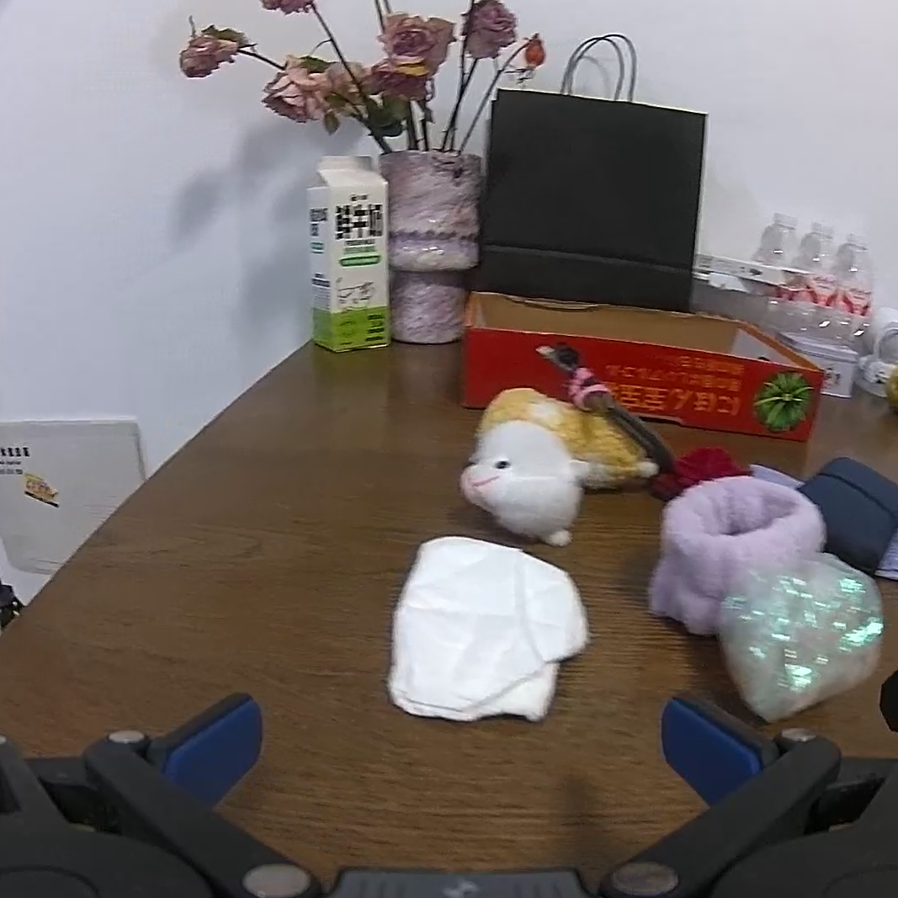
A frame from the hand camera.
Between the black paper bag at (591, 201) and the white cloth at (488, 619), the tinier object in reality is the white cloth.
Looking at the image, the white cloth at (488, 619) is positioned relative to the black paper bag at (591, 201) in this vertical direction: down.
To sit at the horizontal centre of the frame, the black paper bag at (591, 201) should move left.
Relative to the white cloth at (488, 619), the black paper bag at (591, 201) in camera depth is farther.
